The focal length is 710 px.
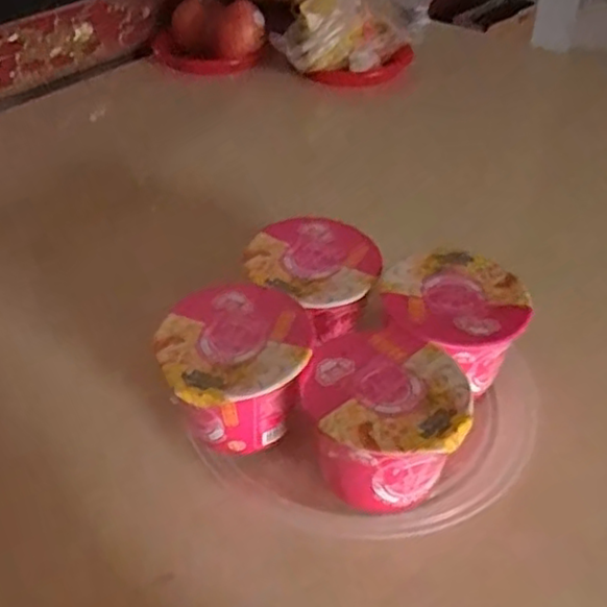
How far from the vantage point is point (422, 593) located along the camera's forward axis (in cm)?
40.7

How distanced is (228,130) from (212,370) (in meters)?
0.627

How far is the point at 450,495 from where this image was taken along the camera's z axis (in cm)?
44.8

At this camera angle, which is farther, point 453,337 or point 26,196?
point 26,196

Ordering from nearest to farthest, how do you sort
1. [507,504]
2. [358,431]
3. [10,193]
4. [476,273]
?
[358,431] < [507,504] < [476,273] < [10,193]

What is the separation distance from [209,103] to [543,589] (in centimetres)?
75.2

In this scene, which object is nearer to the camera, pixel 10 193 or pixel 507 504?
pixel 507 504

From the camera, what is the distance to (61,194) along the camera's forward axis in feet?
3.025

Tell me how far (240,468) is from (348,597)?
0.100 metres

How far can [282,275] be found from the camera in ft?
1.644

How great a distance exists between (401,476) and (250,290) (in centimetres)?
15.2

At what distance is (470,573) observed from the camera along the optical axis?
0.413 meters

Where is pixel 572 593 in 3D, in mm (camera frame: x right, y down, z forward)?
(145, 157, 406)

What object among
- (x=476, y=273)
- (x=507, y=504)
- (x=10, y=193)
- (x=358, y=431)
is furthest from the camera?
(x=10, y=193)

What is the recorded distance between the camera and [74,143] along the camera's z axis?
0.921 meters

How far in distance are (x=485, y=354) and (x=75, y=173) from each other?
660 mm

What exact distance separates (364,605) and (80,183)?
70.4 cm

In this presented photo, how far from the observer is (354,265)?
1.679 ft

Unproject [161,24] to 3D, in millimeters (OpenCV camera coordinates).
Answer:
(-207, -406, 999)

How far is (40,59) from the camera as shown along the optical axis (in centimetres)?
87.6

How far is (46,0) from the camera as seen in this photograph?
0.820 m

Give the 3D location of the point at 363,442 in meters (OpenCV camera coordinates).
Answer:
(0.032, 0.075, 0.394)

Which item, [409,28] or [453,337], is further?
[409,28]
